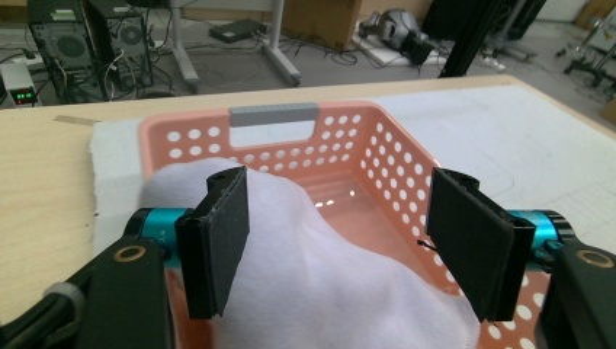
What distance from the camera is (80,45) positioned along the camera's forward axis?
1.26 m

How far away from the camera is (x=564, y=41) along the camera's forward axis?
3925 mm

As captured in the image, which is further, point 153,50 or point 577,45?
point 577,45

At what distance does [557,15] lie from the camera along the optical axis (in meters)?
4.01

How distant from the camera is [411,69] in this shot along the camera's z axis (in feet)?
7.82

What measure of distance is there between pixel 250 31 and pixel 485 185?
2156 mm

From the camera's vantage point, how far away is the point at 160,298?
0.05 meters

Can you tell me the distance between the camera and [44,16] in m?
1.17

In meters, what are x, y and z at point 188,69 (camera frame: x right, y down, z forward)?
(-0.614, -0.537, 1.604)

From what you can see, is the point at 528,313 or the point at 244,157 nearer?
the point at 528,313

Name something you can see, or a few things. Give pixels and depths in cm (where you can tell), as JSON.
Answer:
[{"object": "basket", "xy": [378, 115], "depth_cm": 30.0}, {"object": "grey handle", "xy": [273, 114], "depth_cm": 27.2}, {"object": "towel", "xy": [320, 284]}]

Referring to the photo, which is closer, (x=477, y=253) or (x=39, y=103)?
(x=477, y=253)

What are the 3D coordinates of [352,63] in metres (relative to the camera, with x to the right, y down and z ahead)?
(0.313, -0.792, 2.248)

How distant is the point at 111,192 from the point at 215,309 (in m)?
0.26

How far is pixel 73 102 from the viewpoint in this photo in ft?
4.52

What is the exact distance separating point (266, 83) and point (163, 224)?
1803mm

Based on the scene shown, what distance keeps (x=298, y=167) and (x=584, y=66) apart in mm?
4091

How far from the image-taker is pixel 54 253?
0.24 m
